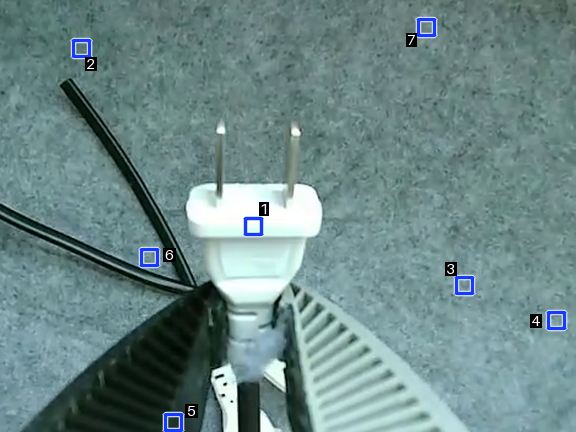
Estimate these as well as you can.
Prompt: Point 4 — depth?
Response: 236 millimetres

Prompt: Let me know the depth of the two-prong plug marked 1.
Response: 102 millimetres

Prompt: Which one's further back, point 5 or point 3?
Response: point 3

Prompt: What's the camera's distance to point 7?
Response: 233 millimetres

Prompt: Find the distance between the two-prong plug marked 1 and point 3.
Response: 155 millimetres

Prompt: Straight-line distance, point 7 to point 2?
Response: 142 millimetres

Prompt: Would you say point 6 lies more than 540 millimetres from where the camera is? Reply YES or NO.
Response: NO

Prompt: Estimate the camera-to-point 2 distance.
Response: 223 millimetres

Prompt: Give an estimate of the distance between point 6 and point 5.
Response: 145 millimetres

